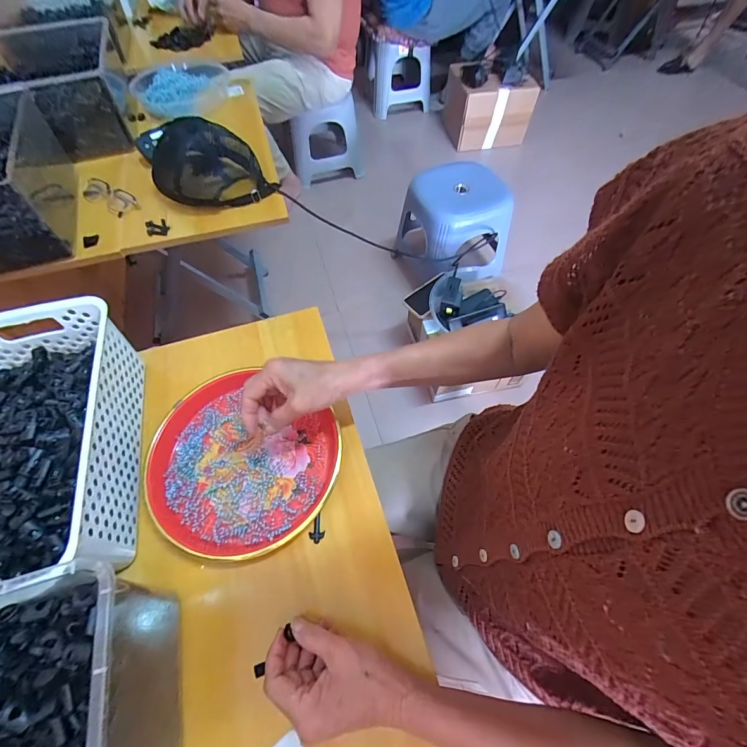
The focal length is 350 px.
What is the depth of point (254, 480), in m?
0.40
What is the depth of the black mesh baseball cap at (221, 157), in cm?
63.2
